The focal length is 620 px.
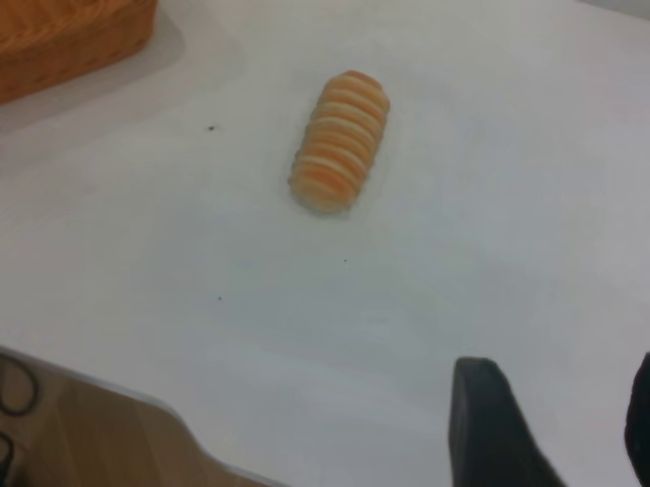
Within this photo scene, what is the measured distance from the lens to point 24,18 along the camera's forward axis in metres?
0.577

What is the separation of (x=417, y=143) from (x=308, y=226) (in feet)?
0.455

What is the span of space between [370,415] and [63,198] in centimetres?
29.7

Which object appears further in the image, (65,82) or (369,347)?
(65,82)

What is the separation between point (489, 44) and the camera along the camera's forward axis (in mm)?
643

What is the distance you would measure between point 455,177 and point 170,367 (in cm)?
29.1

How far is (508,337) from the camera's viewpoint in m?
0.469

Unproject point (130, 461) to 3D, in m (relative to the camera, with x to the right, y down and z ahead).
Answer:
(-0.376, 0.423, 1.238)

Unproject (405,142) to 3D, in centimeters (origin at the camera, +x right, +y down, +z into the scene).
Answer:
(7.8, -9.7, 56.4)

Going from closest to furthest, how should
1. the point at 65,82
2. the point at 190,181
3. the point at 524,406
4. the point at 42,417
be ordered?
the point at 524,406 < the point at 190,181 < the point at 65,82 < the point at 42,417

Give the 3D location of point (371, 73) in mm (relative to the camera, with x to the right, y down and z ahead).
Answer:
(50, -172, 607)

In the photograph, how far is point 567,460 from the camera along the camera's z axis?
1.390 ft

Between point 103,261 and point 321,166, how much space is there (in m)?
0.183

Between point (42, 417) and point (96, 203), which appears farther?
point (42, 417)

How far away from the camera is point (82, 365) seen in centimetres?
43.2

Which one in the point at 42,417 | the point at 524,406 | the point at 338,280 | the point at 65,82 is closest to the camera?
the point at 524,406

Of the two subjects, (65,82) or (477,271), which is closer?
(477,271)

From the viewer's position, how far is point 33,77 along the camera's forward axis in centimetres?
53.0

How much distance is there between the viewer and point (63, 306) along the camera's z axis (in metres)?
0.453

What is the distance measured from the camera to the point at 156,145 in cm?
53.9

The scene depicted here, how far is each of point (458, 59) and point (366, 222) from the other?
0.228m

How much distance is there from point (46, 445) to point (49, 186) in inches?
36.30

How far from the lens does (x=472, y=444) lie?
0.306ft
